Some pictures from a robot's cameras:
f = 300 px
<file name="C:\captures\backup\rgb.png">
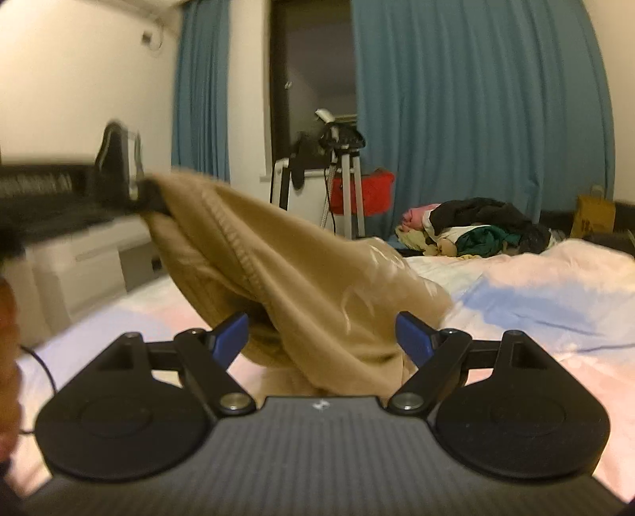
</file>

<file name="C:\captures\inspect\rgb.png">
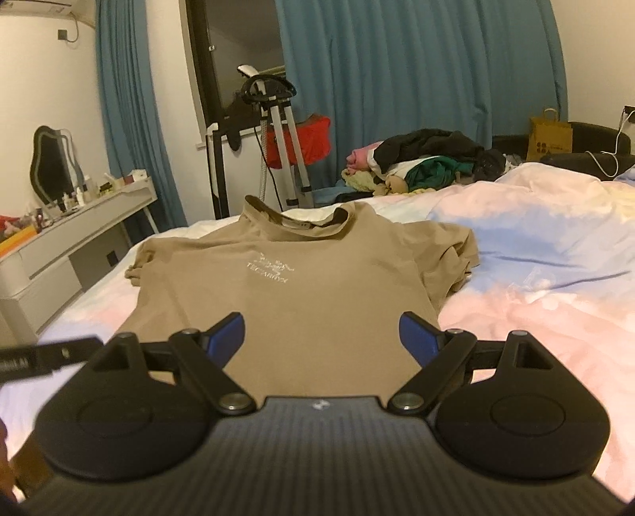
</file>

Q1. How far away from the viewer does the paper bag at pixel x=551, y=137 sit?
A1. 1.20 metres.

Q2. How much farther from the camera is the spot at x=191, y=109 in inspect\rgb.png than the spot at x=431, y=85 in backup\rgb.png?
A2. 0.21 metres.

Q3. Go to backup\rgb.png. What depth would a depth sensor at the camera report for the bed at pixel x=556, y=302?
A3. 0.40 metres.

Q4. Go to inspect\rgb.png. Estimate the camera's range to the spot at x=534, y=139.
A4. 1.27 metres.

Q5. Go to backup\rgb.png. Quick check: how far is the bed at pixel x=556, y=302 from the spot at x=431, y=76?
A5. 1.46 metres.

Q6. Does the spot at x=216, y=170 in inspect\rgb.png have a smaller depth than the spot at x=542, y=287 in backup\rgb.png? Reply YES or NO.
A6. NO.

